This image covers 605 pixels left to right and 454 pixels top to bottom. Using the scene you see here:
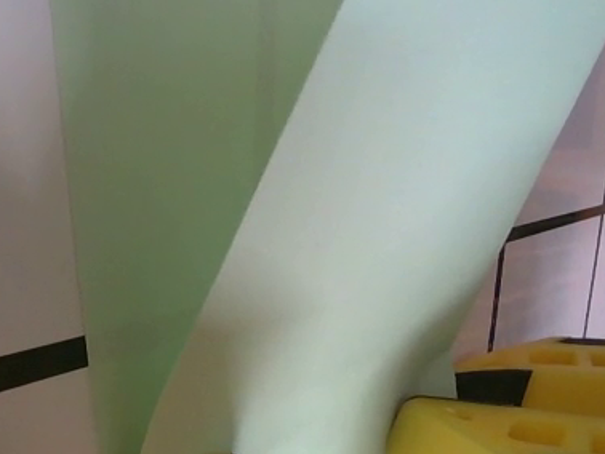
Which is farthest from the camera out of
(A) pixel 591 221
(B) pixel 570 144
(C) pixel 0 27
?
(A) pixel 591 221

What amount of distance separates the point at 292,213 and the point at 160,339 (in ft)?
0.082

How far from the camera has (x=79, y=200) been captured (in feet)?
0.228

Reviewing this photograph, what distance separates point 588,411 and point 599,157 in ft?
0.402

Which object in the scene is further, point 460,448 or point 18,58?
point 460,448

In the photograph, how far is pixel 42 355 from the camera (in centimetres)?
6.8

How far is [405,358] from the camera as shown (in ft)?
0.431

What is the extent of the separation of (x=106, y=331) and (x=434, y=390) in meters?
0.091

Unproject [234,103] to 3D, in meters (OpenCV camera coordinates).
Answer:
(-0.010, -0.017, 0.088)

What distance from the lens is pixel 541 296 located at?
21.1 centimetres

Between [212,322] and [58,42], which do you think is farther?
[212,322]

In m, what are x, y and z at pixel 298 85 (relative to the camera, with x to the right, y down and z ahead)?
(-0.001, -0.022, 0.098)

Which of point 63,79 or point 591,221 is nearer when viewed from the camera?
point 63,79

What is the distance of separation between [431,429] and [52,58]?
0.098 metres

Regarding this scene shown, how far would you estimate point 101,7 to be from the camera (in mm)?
69

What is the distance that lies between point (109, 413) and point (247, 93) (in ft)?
0.154

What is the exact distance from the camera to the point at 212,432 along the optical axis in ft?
0.297

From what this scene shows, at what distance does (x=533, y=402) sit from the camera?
15.1 centimetres

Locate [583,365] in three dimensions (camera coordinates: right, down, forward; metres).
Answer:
(0.064, 0.032, 0.152)

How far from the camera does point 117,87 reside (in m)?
0.072

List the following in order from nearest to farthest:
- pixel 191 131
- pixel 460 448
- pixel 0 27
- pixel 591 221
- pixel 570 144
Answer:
pixel 0 27
pixel 191 131
pixel 460 448
pixel 570 144
pixel 591 221

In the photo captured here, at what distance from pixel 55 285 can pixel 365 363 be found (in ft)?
0.221

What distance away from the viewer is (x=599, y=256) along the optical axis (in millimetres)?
262
